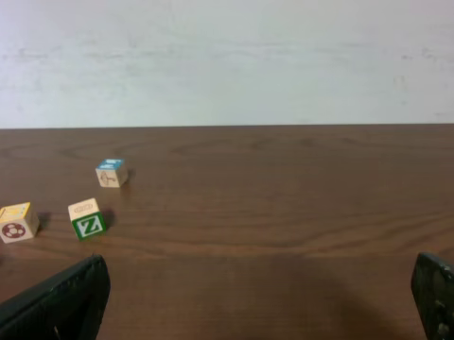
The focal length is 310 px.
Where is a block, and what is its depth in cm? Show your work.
Pixel: (16, 221)
Edge pixels: (12, 205), (20, 240)
Span in pixels = sqrt((20 - 12)**2 + (240 - 205)**2) = 36 px
True span ~ 4.1 cm
Distance = focal length * true span / span in pixels = 310 * 4.1 / 36 = 35.3 cm
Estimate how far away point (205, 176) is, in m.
0.460
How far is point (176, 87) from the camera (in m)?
0.572
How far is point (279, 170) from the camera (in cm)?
46.9
